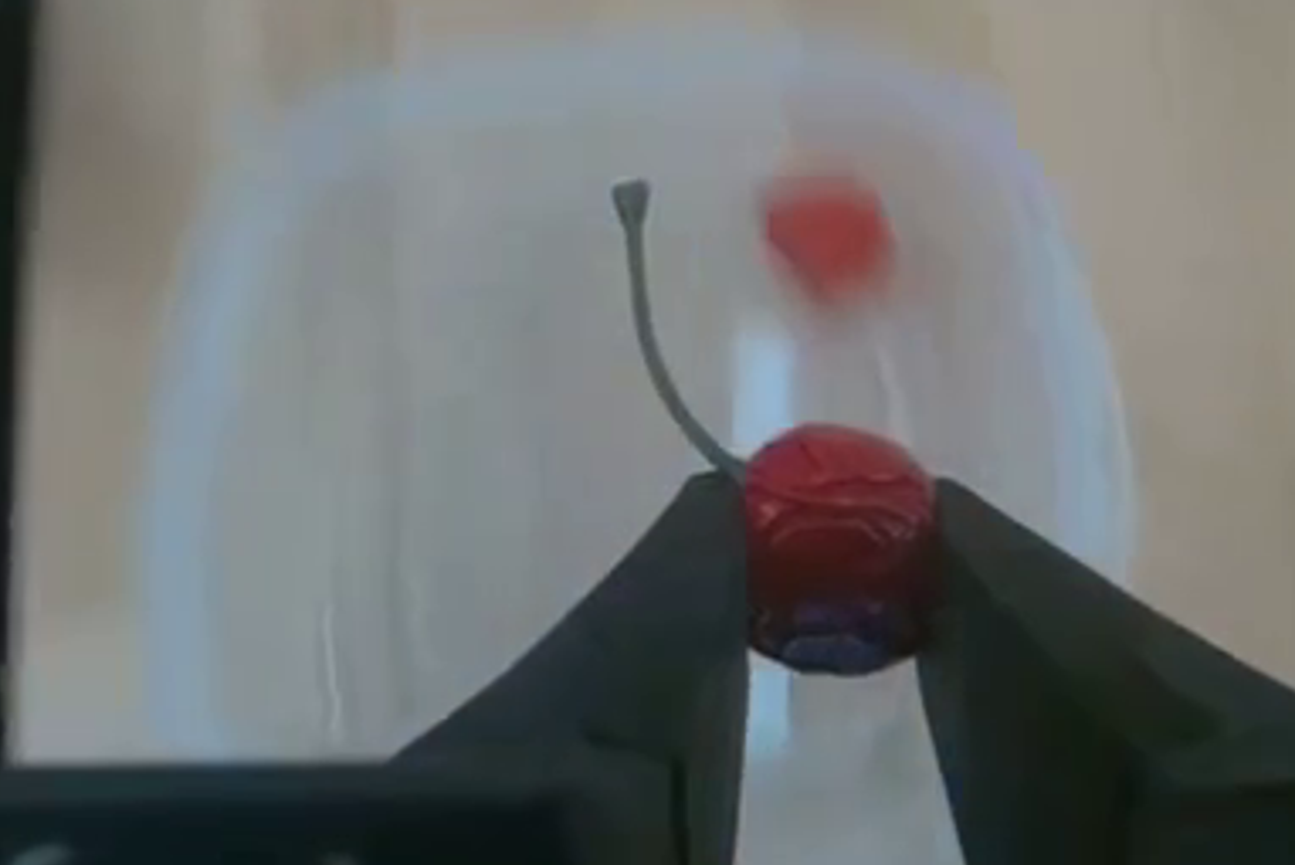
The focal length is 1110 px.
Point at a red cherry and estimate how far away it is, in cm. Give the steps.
Location: (839, 493)
Opposite edges: (835, 424), (843, 672)
Size in the image = √((843 − 835)² + (672 − 424)²) = 248 px
Actual size ≈ 2.3 cm
Depth = focal length × actual size / size in the image = 1110 × 2.3 / 248 = 10.3 cm
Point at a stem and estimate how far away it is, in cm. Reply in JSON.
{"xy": [628, 198], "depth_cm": 25.0}
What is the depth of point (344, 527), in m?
0.242
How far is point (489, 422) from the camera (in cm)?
24.3
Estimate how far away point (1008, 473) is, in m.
0.229
